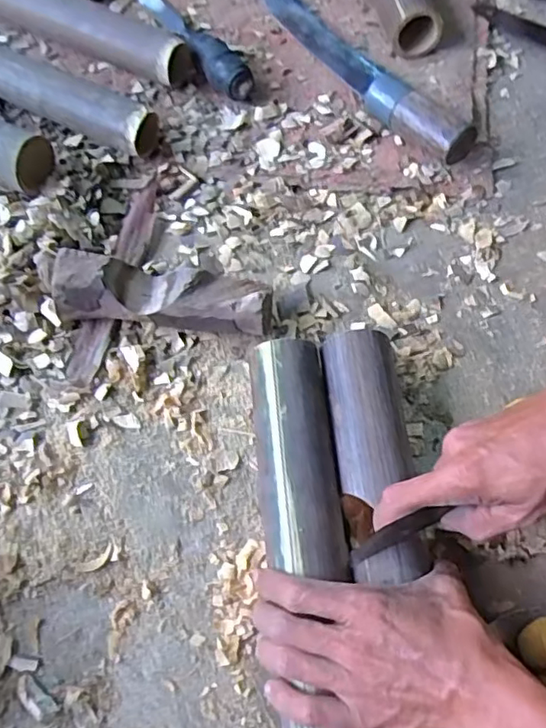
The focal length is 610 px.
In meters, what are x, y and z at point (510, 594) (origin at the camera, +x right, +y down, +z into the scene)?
(0.162, 0.157, 0.409)

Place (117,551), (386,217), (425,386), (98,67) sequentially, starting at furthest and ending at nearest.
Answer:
1. (98,67)
2. (386,217)
3. (425,386)
4. (117,551)

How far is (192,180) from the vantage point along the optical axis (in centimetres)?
55.5

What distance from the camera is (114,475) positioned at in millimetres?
443

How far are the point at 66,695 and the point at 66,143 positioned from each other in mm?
456

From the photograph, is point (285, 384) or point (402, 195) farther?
point (402, 195)

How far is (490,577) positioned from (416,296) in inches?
9.02

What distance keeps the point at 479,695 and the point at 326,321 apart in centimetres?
29.1

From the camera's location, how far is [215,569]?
1.370 feet

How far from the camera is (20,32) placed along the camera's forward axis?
24.97 inches

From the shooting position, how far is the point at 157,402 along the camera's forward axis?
1.529 ft

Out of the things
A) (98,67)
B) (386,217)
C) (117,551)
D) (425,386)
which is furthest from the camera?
(98,67)

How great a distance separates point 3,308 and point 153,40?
0.957 ft

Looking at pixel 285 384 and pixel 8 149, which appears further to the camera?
pixel 8 149

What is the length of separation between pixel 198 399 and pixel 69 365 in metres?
0.103

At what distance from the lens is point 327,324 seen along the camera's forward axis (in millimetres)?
501

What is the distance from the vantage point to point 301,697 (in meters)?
0.334

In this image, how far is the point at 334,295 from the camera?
513 mm

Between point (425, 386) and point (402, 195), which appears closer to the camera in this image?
point (425, 386)

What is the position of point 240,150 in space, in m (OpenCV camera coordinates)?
(-0.029, -0.196, 0.565)

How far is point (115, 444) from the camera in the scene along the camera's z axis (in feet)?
1.485

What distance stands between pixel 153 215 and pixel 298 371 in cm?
20.6

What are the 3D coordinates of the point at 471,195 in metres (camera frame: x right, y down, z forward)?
(0.181, -0.153, 0.553)
